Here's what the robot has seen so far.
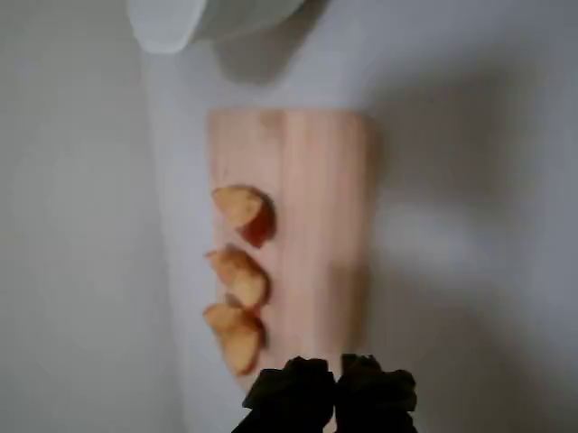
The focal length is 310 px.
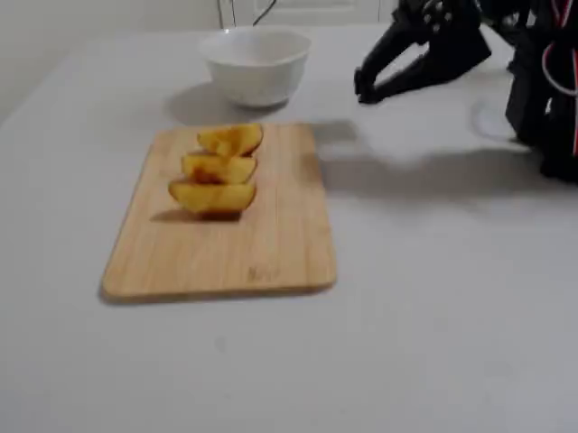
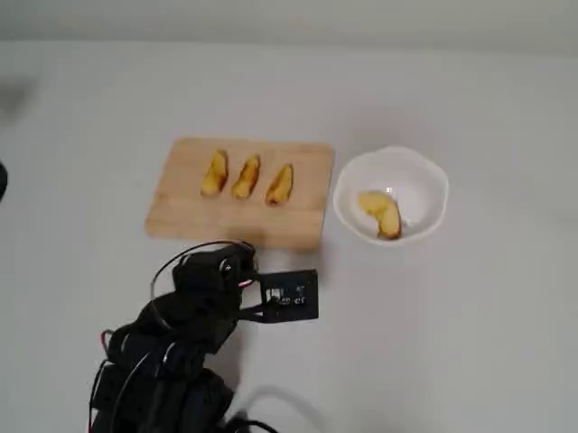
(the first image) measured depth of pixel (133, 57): 23 centimeters
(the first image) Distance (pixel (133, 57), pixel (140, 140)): 6 centimeters
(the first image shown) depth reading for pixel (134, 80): 24 centimeters
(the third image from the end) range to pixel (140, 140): 25 centimeters
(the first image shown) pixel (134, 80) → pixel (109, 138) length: 5 centimeters
